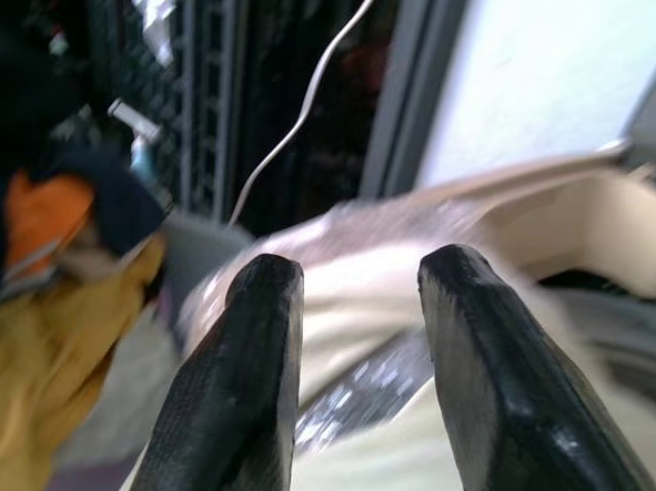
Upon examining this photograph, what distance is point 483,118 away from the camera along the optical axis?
28.27 inches

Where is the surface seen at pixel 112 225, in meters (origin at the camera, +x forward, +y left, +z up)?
(0.423, 0.200, 0.019)

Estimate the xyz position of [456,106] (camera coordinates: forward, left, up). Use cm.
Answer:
(73.0, -21.0, 22.7)

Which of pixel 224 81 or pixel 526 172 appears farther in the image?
pixel 224 81

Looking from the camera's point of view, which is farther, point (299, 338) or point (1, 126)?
point (1, 126)

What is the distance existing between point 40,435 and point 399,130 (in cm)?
64.5

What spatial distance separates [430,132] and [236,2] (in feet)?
1.850

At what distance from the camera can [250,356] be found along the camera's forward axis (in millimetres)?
63

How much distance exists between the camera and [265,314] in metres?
0.071

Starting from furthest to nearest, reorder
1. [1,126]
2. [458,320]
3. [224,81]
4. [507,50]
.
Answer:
1. [224,81]
2. [507,50]
3. [1,126]
4. [458,320]

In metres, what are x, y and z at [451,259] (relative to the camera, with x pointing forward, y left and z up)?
(0.089, -0.024, -0.003)

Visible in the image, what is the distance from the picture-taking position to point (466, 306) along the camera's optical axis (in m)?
0.073

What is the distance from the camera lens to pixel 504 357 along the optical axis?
0.062m

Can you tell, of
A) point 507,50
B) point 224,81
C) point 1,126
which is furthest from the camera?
point 224,81

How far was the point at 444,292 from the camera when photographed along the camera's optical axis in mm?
82

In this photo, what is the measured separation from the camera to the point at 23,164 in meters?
0.352

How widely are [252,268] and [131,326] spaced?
41.1 centimetres

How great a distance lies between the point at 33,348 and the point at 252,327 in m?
0.380

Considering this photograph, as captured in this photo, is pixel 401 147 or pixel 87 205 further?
pixel 401 147

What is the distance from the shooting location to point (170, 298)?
50.9 centimetres

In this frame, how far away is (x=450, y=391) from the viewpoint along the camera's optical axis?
83 millimetres

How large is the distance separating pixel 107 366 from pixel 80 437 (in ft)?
0.197

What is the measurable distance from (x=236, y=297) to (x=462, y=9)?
72.6 centimetres
